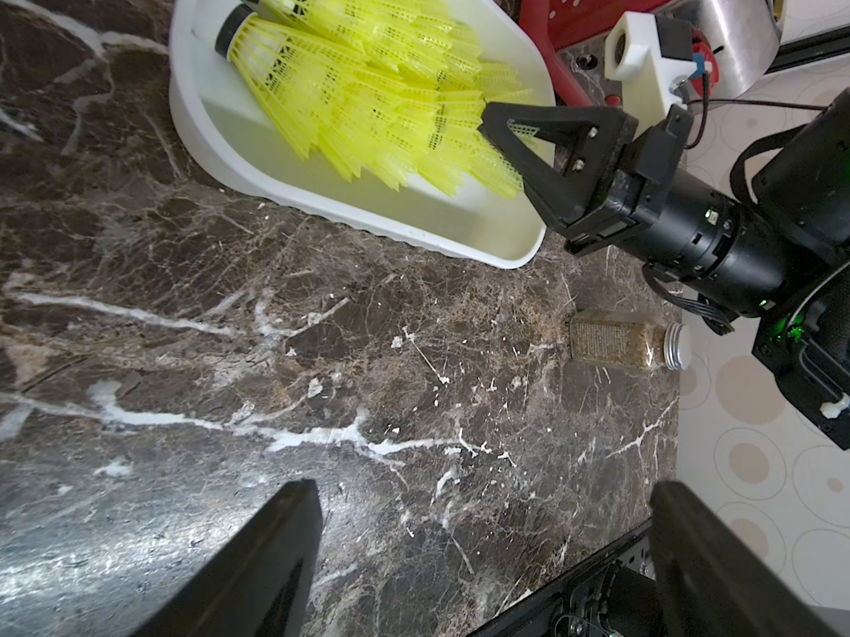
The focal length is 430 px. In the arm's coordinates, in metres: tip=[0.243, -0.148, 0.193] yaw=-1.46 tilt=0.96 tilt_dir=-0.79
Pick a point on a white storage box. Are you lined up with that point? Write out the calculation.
White storage box: pixel (486, 228)
Spot straight below the gripper: (214, 381)
Error right in the picture ~ 0.191 m
Error up in the picture ~ 0.089 m
Picture right, in the arm's axes = (cos(yaw), sin(yaw)) = (cos(-1.46), sin(-1.46)) = (0.111, -0.994)
Picture up, in the arm's axes = (-sin(yaw), cos(yaw)) = (0.994, 0.111)
Move = error right * picture right + error up * picture up = 0.191 * (0.111, -0.994) + 0.089 * (0.994, 0.111) = (0.110, -0.180) m
Goal = tip + move = (0.243, -0.148) + (0.110, -0.180) = (0.353, -0.328) m
Length of the move = sqrt(0.110**2 + (-0.180)**2) = 0.211 m
Lined up (within 0.02 m)? 0.211 >= 0.02, so no
